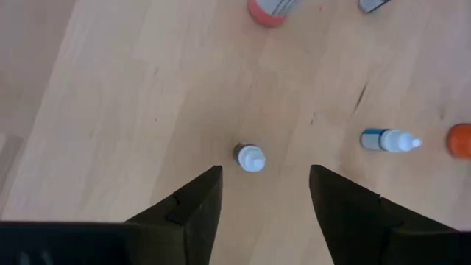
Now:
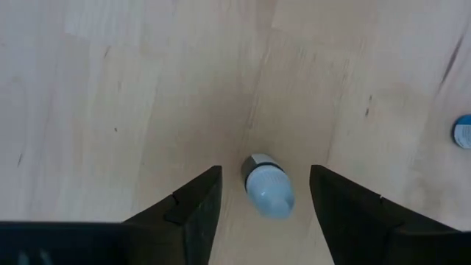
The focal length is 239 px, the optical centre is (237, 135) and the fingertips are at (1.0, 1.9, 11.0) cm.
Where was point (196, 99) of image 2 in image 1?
[207, 106]
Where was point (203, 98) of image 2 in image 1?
[212, 106]
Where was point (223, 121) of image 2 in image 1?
[223, 122]
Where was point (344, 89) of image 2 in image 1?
[298, 107]
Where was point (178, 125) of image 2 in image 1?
[195, 123]
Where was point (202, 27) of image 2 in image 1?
[216, 62]
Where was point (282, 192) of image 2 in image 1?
[261, 162]
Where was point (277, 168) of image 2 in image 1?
[257, 147]
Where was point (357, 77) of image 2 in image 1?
[306, 100]
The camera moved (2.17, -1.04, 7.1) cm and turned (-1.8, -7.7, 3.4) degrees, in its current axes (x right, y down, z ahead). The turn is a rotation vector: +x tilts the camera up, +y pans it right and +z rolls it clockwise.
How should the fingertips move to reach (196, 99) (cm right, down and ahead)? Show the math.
Match in image 1: (207, 106)
Lens distortion: small
Corrected for the turn = (207, 106) rotated by (1.8, 7.7, -3.4) degrees = (237, 99)
Shift in x = 237 - 196 = 41 px
Pixels from centre = 237 - 237 = 0 px
Depth = (focal length × move right - pixels from centre × move ahead) / shift = (239 × 2.17 - 0 × 7.1) / 41 = (518.63 - 0) / 41 = 518.63 / 41 = 12.6 cm
Right of the camera = (x - centre x) × depth / focal length = (196 - 237) × 12.6 / 239 = -2.2 cm
Down from the camera = (y - centre y) × depth / focal length = (99 - 135) × 12.6 / 239 = -1.9 cm
Offset = (right, down, depth) - fingertips = (-2.2, -1.9, 12.6) - (1.0, 1.9, 11.0) = (-3.2, -3.8, 1.6) cm
Between the fingers? no
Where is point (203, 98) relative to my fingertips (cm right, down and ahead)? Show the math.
Match in image 1: (212, 106)
Lens distortion: small
Corrected for the turn = (212, 106) rotated by (1.8, 7.7, -3.4) degrees = (242, 99)
Shift in x = 242 - 203 = 39 px
Pixels from centre = 242 - 237 = 5 px
Depth = (focal length × move right - pixels from centre × move ahead) / shift = (239 × 2.17 - 5 × 7.1) / 39 = (518.63 - 35.5) / 39 = 483.13 / 39 = 12.4 cm
Right of the camera = (x - centre x) × depth / focal length = (203 - 237) × 12.4 / 239 = -1.8 cm
Down from the camera = (y - centre y) × depth / focal length = (98 - 135) × 12.4 / 239 = -1.9 cm
Offset = (right, down, depth) - fingertips = (-1.8, -1.9, 12.4) - (1.0, 1.9, 11.0) = (-2.8, -3.8, 1.4) cm
Between the fingers? no
